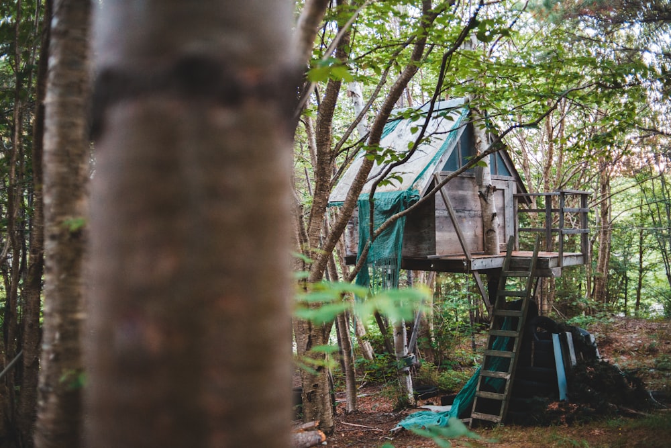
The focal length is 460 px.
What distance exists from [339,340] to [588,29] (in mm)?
8828

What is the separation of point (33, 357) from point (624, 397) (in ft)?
27.9

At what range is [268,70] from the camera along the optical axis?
0.52 meters

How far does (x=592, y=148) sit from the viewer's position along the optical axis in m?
7.34

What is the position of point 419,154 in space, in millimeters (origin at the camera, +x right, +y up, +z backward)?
(1628, 1336, -8852)

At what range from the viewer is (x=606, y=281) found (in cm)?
1784

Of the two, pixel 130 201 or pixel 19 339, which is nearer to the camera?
pixel 130 201

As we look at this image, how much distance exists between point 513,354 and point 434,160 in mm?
3813

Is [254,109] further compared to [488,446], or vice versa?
[488,446]

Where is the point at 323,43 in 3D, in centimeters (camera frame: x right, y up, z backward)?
(-14, 199, -506)

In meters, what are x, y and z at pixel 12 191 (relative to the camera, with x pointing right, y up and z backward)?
(-3.17, 0.32, -4.49)

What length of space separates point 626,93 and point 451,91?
272 centimetres

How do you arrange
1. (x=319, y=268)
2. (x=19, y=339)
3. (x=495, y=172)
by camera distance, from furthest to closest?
(x=495, y=172)
(x=19, y=339)
(x=319, y=268)

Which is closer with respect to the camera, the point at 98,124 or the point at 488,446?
the point at 98,124

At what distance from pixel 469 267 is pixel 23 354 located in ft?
21.6

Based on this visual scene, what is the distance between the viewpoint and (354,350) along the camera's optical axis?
49.2ft

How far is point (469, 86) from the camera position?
568 centimetres

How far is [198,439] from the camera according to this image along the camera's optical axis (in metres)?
0.45

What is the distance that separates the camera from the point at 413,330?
11.4 metres

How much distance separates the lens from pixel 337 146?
543 centimetres

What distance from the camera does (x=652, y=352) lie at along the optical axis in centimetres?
1195

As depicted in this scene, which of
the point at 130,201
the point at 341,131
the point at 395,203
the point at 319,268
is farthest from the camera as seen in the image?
the point at 341,131

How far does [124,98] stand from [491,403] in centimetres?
931
